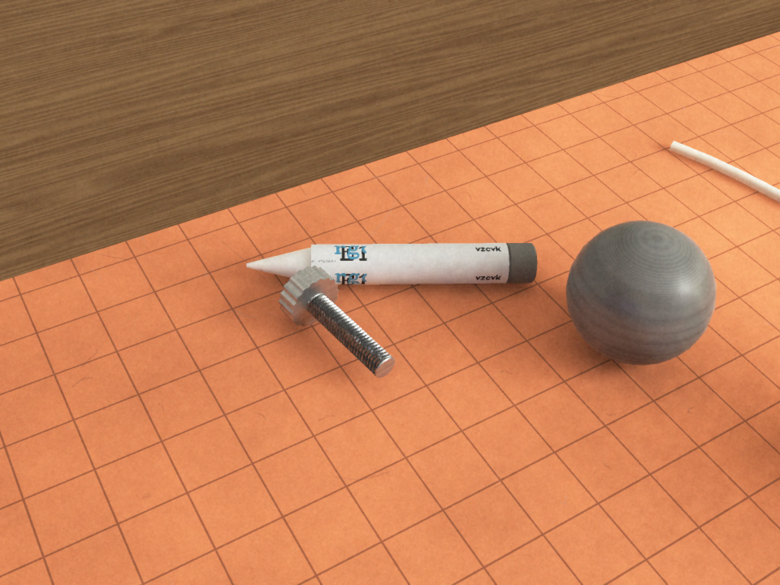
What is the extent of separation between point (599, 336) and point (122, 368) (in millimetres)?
184

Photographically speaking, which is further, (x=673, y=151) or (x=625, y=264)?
(x=673, y=151)

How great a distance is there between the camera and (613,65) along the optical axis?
1.752m

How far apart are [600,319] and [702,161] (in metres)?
0.170

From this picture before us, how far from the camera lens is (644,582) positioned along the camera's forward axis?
0.951 feet

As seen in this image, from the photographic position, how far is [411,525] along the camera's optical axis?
30.1cm

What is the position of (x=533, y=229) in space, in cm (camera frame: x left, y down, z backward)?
(-6.7, -3.0, -41.4)

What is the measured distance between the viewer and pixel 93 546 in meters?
0.290

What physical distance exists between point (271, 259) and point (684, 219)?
20.0cm

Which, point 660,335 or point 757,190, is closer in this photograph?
point 660,335

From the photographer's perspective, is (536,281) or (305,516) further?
(536,281)

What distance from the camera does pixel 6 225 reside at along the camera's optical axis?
1.335 meters

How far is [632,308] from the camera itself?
0.320 meters

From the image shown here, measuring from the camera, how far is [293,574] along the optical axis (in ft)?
0.939

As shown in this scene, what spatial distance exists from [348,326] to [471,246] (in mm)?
70

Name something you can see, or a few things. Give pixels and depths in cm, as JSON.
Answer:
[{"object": "bolt", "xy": [318, 305], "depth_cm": 35.1}]

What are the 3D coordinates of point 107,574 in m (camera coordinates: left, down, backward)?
(0.091, 0.091, -0.283)

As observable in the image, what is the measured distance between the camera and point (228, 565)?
28.7cm
